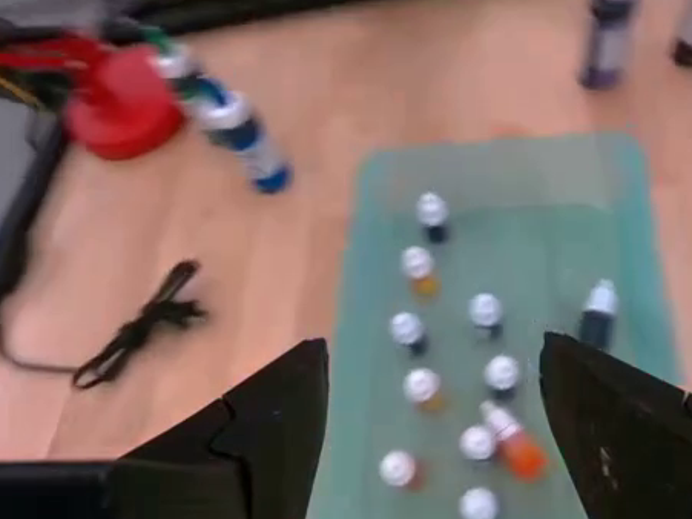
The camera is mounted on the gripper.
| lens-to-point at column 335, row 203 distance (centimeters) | 45 |
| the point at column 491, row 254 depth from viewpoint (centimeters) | 38 |
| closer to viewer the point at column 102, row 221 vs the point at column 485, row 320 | point at column 485, row 320 |
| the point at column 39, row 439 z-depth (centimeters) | 41 |
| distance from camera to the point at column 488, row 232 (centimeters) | 39 |
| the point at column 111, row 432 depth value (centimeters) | 40 |
